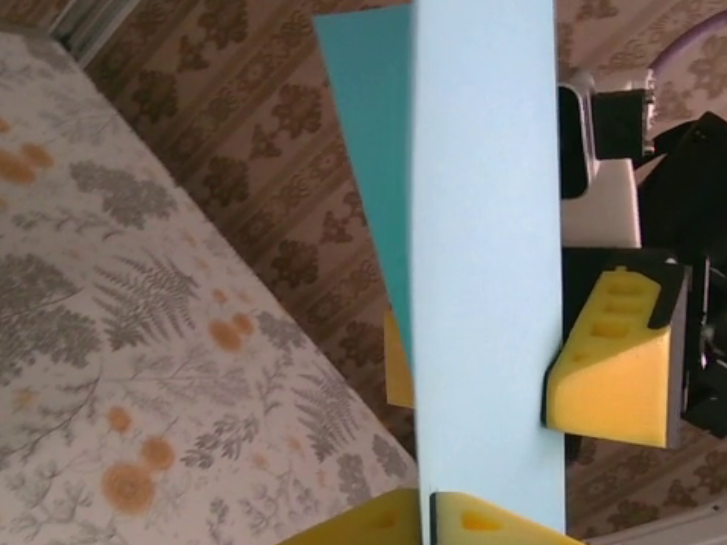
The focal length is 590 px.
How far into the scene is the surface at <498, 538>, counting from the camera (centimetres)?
7.1 centimetres
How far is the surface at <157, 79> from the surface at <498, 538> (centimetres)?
83.3 centimetres
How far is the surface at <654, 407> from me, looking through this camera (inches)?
5.8 inches
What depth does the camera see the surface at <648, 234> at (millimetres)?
259 millimetres
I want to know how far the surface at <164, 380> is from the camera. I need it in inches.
20.4 inches
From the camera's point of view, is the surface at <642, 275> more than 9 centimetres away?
yes
